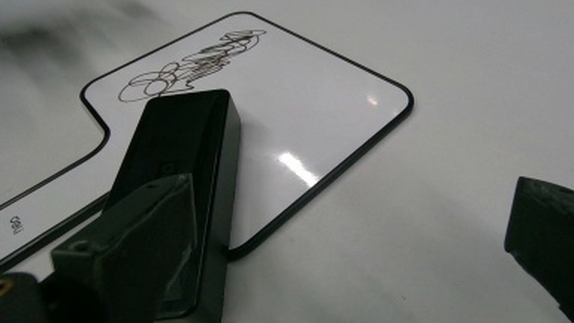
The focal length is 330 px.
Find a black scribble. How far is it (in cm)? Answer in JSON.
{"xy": [171, 81], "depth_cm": 24.8}
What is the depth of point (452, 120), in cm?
19.6
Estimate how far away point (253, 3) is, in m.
0.324
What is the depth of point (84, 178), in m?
0.192
